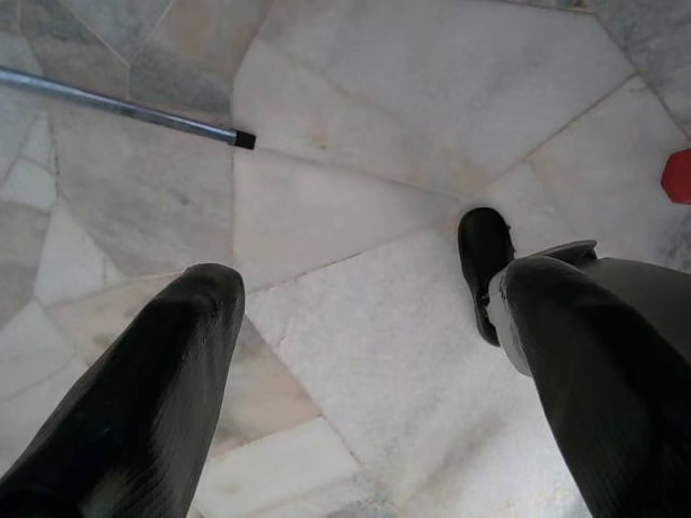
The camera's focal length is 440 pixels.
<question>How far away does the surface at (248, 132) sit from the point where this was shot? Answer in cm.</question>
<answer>63.2 cm, roughly.</answer>
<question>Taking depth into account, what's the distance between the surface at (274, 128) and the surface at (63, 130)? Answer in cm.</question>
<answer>~34.3 cm</answer>
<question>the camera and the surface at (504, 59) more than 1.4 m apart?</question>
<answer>Nope</answer>
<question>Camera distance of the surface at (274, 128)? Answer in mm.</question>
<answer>That's 627 mm.</answer>
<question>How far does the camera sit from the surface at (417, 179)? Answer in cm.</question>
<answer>It's 61.5 cm away.</answer>
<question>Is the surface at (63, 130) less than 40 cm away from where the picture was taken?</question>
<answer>Nope</answer>
